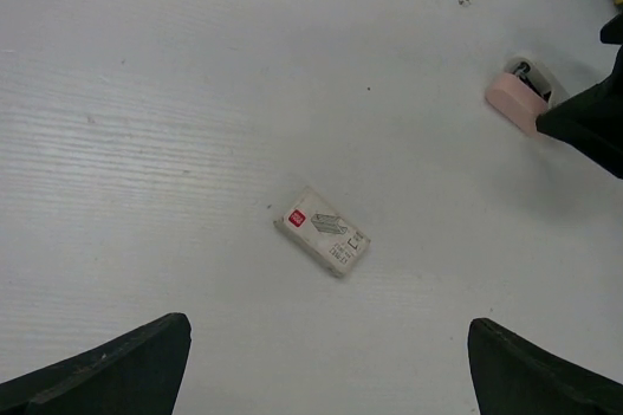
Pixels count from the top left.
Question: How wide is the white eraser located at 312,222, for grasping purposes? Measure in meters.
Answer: roughly 0.031 m

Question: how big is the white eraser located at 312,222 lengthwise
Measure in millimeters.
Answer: roughly 53 mm

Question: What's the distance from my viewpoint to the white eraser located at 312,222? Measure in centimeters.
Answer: roughly 28.6 cm

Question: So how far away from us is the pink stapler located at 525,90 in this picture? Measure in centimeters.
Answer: roughly 33.6 cm

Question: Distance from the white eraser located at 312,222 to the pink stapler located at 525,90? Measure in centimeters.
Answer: roughly 19.1 cm

